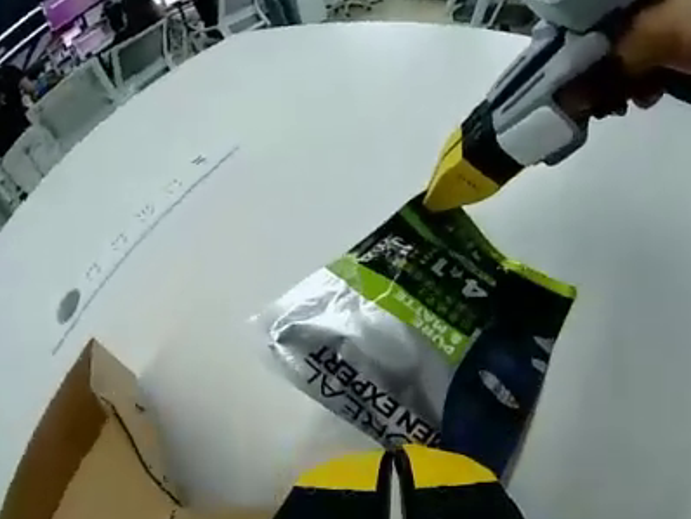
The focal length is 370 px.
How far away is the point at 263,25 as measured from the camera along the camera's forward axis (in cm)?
255.1

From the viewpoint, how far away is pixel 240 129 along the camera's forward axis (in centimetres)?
40.6

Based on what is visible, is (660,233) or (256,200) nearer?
(660,233)

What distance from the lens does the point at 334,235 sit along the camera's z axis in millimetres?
258

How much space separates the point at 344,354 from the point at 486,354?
7.3 centimetres

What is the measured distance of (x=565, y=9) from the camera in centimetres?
9.0

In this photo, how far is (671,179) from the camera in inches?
8.58

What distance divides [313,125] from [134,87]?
2.117 meters

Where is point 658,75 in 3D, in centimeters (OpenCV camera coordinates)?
(11.8, -7.7, 9.0)

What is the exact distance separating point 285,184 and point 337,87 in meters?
0.188

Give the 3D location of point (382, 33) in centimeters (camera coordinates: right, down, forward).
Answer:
(5.1, -39.1, 54.7)

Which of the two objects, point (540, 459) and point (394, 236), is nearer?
point (540, 459)

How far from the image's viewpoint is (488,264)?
0.638 feet

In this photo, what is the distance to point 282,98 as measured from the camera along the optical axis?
0.438m

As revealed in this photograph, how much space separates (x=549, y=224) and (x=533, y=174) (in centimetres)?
5.5

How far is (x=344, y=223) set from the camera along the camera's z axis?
0.262 m

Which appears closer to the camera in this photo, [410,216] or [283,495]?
[283,495]

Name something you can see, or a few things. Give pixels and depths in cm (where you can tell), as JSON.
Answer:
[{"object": "brown cardboard shoe box", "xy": [73, 514]}, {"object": "white table", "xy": [297, 132], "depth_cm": 36.6}, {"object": "soft pouch", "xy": [422, 332]}]
